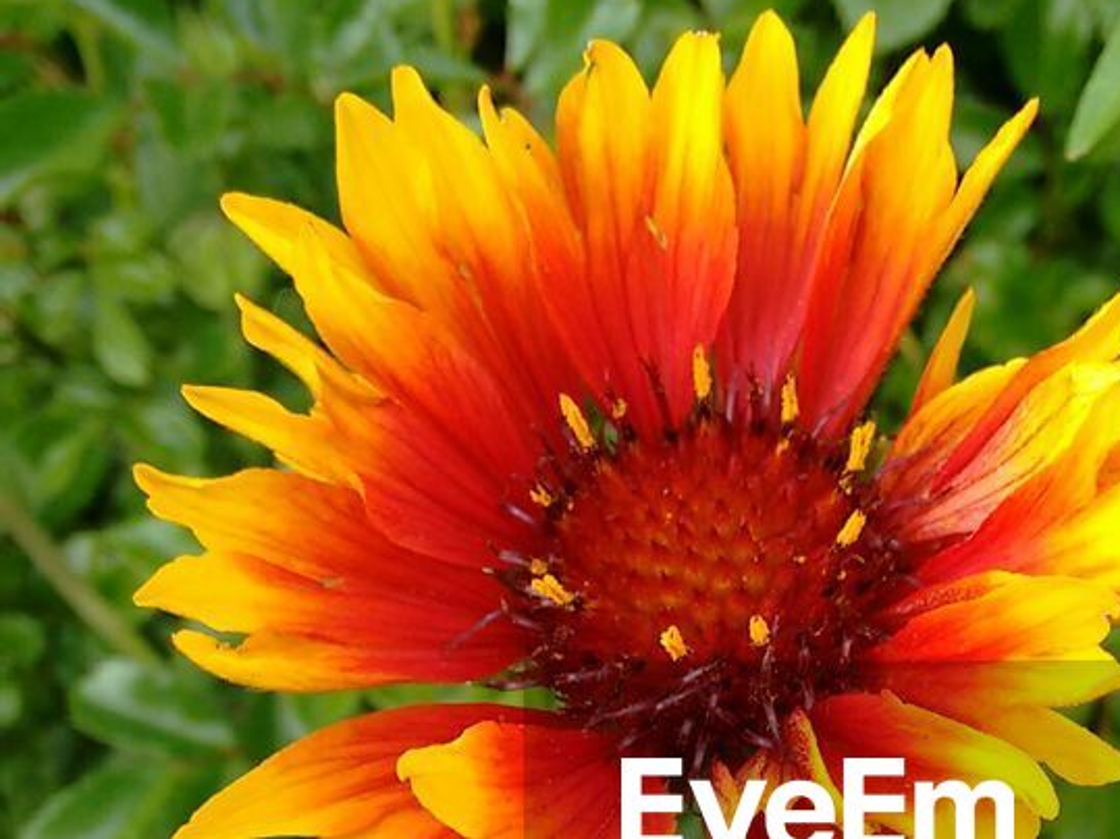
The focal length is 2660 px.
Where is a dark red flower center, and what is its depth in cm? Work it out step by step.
Location: (703, 580)
Edges: (532, 640), (886, 522)
Span in pixels = sqrt((886 - 532)^2 + (640 - 522)^2) = 373 px
True span: about 2.7 cm
Depth = focal length * true span / span in pixels = 2660 * 2.7 / 373 = 19.3 cm
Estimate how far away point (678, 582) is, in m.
0.194
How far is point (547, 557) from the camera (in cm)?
19.6
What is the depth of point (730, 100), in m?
0.180
